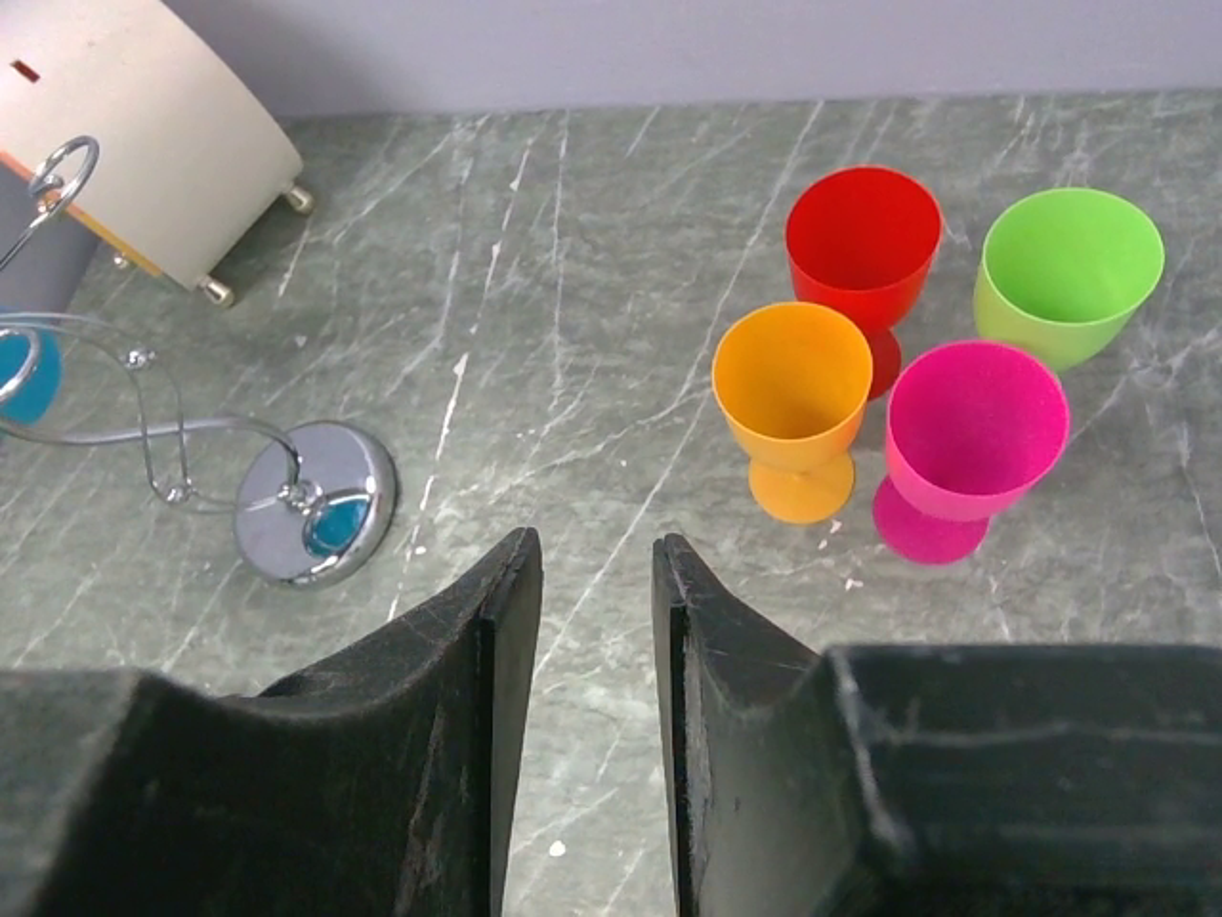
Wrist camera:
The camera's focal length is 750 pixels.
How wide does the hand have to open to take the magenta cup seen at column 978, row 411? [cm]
~8.0cm

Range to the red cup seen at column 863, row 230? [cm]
~46.1cm

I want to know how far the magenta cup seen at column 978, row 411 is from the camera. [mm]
~415mm

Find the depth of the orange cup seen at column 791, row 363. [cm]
~44.7cm

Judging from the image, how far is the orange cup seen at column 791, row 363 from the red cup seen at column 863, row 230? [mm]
~98mm

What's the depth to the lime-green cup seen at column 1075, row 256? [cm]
~42.3cm

